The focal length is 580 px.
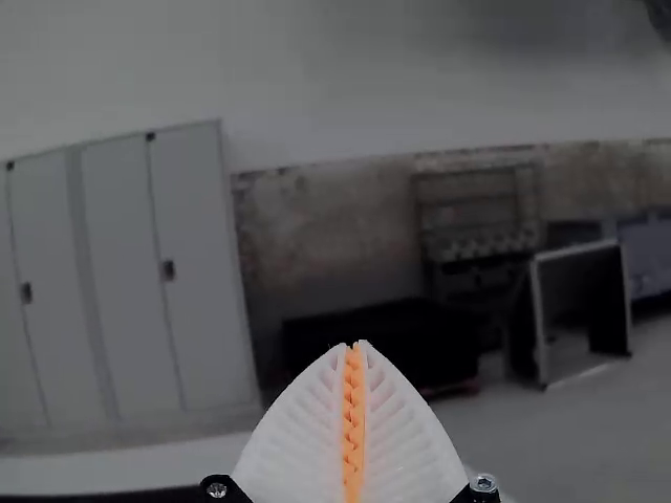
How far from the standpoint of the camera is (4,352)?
10.481 feet

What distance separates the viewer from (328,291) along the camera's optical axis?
13.867 ft

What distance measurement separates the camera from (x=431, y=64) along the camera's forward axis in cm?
429.7

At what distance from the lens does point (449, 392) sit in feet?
11.964

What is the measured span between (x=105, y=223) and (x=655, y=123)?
5008 millimetres

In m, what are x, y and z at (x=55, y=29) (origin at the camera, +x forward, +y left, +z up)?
(3.534, 2.197, 1.771)

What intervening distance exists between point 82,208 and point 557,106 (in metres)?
3.857

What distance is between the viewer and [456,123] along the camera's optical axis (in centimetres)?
437.4

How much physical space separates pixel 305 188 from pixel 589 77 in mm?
2843

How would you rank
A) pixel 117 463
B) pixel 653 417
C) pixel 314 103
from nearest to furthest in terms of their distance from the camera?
pixel 117 463
pixel 653 417
pixel 314 103

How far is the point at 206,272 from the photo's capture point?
346.9 cm

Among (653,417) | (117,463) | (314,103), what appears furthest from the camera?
(314,103)

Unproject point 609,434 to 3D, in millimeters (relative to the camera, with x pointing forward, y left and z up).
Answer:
(2499, -1335, -864)

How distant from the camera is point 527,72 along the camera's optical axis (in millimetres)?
4492

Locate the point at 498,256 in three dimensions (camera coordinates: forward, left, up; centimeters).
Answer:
(420.7, -115.6, 4.4)

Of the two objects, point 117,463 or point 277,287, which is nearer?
point 117,463

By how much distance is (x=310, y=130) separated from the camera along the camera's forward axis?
4110 millimetres

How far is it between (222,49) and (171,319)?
1963 millimetres

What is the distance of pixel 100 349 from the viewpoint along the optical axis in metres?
3.352

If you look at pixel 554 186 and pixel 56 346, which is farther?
pixel 554 186

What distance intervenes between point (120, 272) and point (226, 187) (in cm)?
85.9

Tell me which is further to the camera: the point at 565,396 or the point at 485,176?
the point at 485,176

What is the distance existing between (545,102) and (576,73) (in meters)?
0.496
